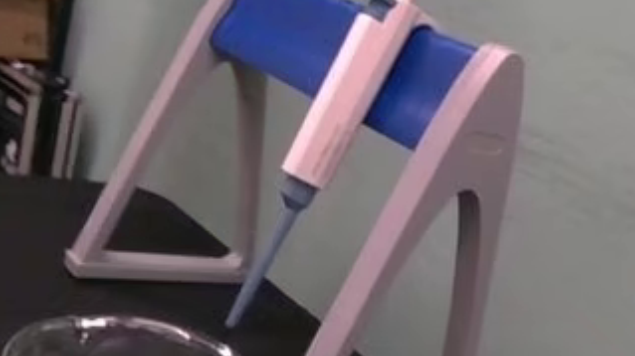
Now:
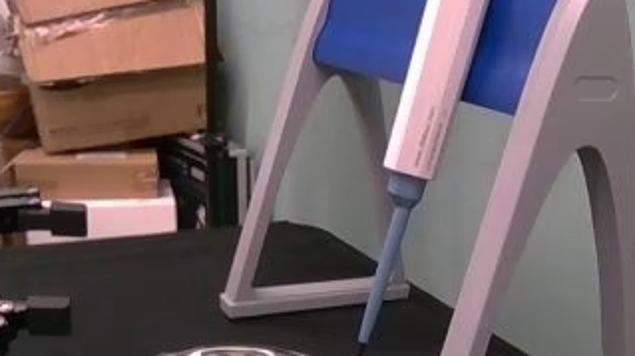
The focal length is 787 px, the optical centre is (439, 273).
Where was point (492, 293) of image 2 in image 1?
[367, 303]
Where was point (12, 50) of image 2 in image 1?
out of view
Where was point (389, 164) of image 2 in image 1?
[288, 168]
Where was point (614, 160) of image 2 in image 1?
[487, 206]
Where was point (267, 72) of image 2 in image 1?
[114, 17]
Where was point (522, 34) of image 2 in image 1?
[430, 81]
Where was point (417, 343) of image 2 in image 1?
[261, 330]
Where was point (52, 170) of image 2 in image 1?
out of view
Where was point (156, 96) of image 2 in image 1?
out of view
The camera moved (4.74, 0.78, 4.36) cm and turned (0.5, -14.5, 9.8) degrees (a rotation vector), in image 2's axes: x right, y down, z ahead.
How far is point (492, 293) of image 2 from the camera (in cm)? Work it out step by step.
Match in image 1: (367, 303)
Lens distortion: small
With the camera's turn undone = (367, 303) rotated by (-0.5, 14.5, -9.8) degrees = (573, 305)
Shift in x = 573 - 492 = 81 px
Pixels from centre = 573 - 439 = 134 px
Depth = (focal length * move right - pixels from centre * move ahead) / shift = (787 * 4.74 - 134 * 4.36) / 81 = (3730.38 - 584.24) / 81 = 3146.14 / 81 = 38.8 cm
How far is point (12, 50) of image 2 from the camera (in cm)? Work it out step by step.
Match in image 1: out of view, so can't triangulate
Depth by eye ~ 207.2 cm
